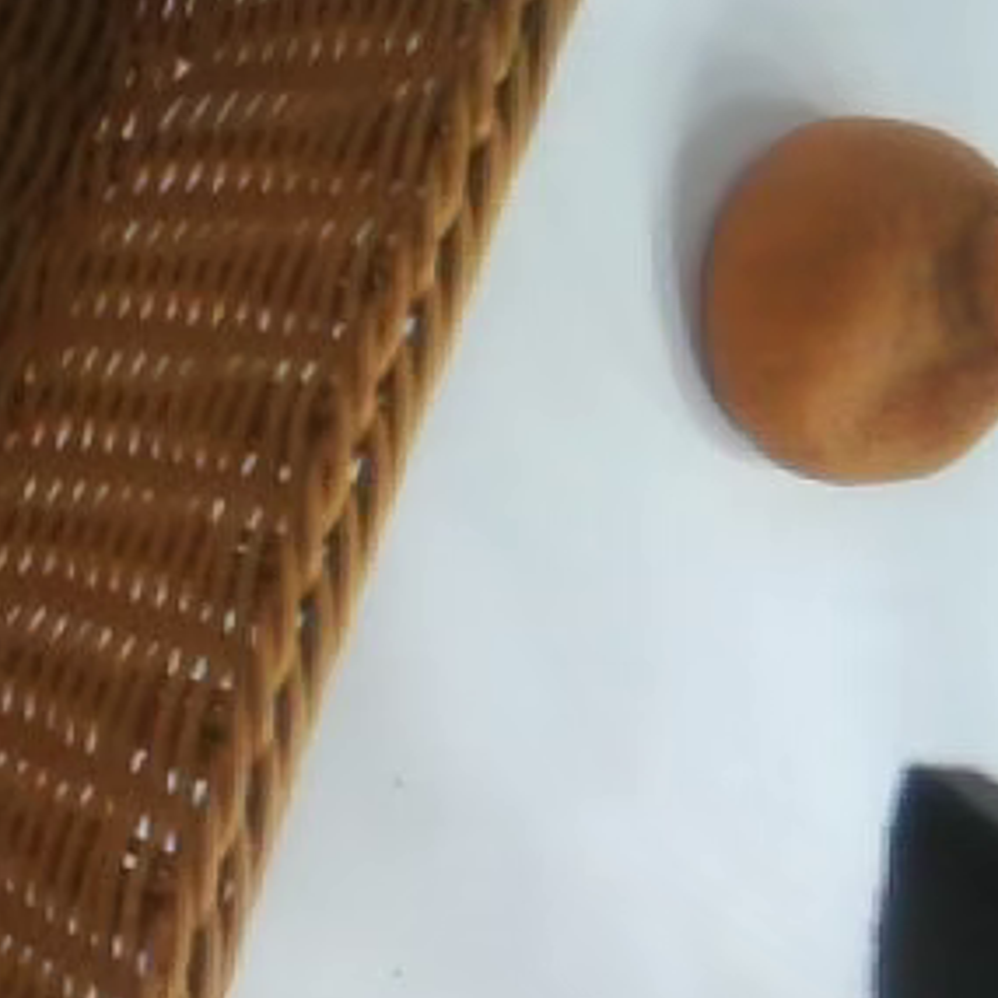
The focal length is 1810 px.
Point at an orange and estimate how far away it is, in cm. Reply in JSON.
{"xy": [877, 302], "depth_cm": 39.6}
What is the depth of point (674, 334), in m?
0.42
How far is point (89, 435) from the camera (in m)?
0.29
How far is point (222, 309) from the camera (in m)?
0.28
